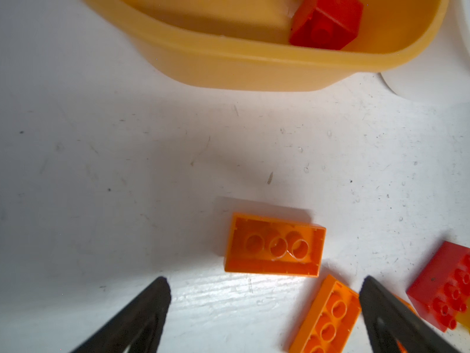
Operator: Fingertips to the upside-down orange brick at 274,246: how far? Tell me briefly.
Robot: About 0.037 m straight-line.
